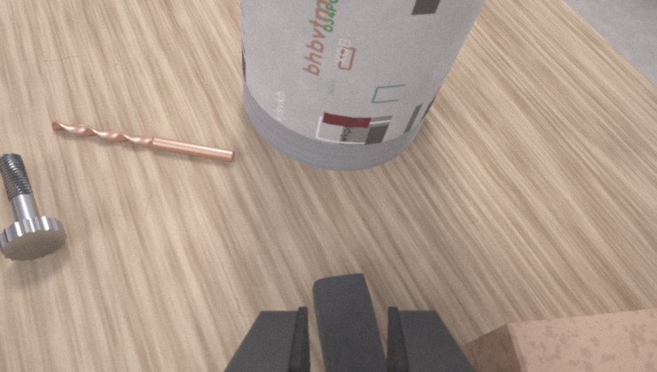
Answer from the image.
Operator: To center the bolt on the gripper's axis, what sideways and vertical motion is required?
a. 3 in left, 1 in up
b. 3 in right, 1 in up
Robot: a
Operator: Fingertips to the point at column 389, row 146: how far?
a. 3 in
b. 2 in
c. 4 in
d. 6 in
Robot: a
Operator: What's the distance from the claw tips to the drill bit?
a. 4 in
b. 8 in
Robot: a
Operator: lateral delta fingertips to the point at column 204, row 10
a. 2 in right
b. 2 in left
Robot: b
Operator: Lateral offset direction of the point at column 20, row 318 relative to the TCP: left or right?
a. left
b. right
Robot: a
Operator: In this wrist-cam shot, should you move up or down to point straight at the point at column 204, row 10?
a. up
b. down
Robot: a
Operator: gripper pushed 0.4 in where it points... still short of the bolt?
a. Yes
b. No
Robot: a
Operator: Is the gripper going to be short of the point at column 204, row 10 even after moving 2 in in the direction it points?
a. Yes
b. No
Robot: a
